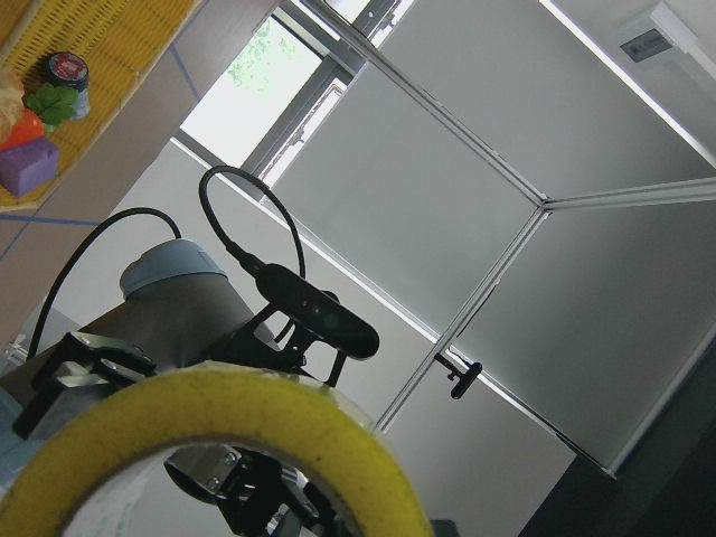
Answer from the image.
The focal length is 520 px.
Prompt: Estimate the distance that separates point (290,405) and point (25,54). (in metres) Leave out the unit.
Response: 0.666

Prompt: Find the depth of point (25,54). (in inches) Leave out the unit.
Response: 23.3

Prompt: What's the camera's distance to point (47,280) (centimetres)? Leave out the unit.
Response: 124.9

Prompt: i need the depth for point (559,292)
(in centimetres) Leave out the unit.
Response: 296.5

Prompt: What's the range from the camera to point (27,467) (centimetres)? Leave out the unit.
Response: 11.3

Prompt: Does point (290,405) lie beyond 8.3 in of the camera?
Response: No

